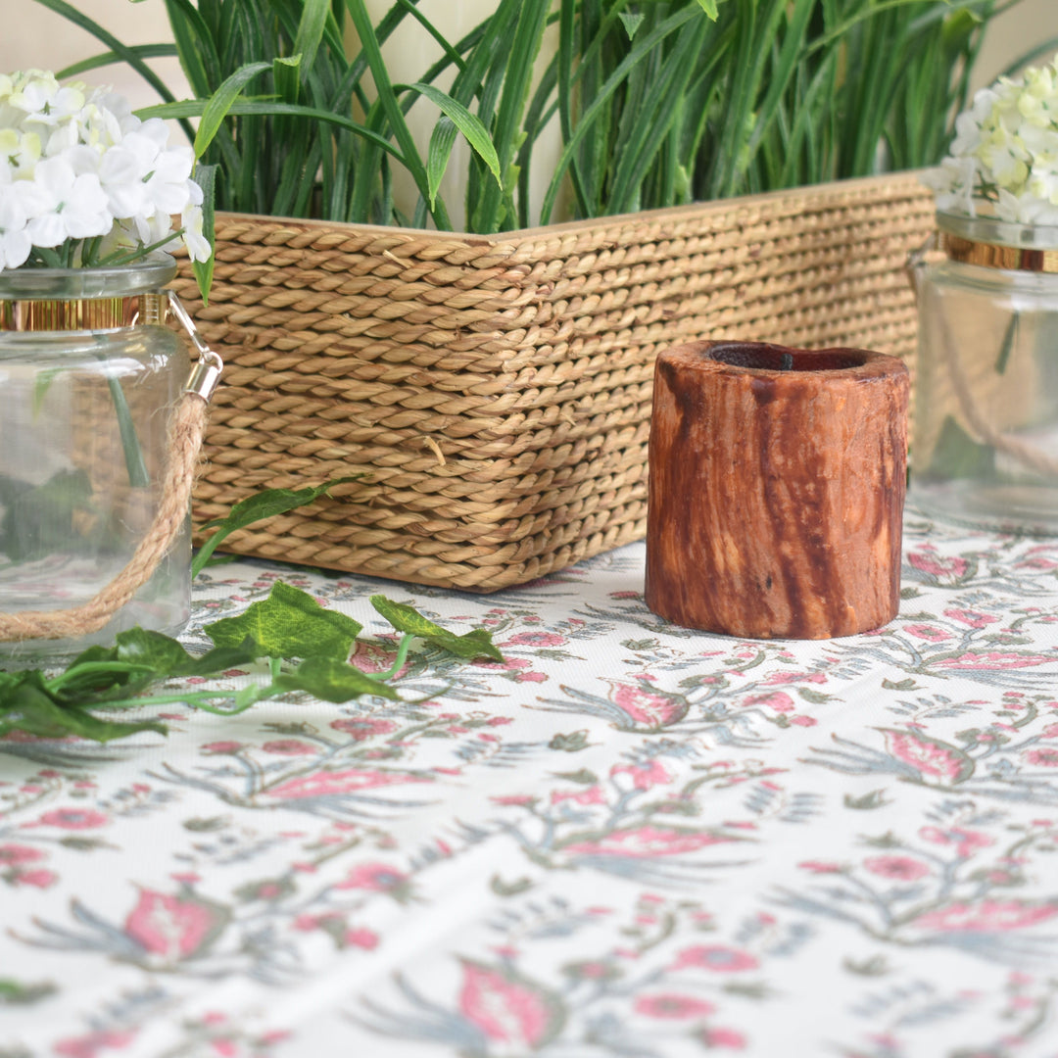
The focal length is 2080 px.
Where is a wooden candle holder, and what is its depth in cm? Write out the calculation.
Location: (777, 490)
Endpoints: (770, 638), (781, 346)
Apparent size = sqrt((781 - 770)^2 + (638 - 346)^2) = 292 px
Actual size ≈ 8.3 cm
Depth = focal length * actual size / apparent size = 2080 * 8.3 / 292 = 59.1 cm
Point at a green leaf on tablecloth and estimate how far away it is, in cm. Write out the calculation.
Location: (262, 512)
Endpoints: (192, 565), (360, 474)
Apparent size = sqrt((360 - 192)^2 + (565 - 474)^2) = 191 px
Actual size ≈ 5.6 cm
Depth = focal length * actual size / apparent size = 2080 * 5.6 / 191 = 61.0 cm
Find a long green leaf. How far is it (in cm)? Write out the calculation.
Location: (272, 111)
Endpoints: (136, 111), (404, 156)
Apparent size = sqrt((404 - 136)^2 + (156 - 111)^2) = 272 px
Actual size ≈ 7.8 cm
Depth = focal length * actual size / apparent size = 2080 * 7.8 / 272 = 59.6 cm
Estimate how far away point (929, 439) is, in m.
0.735
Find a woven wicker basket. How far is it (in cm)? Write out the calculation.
Location: (510, 364)
Endpoints: (209, 454), (928, 232)
Apparent size = sqrt((928 - 209)^2 + (454 - 232)^2) = 752 px
Actual size ≈ 23.2 cm
Depth = focal length * actual size / apparent size = 2080 * 23.2 / 752 = 64.2 cm
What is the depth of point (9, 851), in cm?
47.1
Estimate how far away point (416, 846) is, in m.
0.476
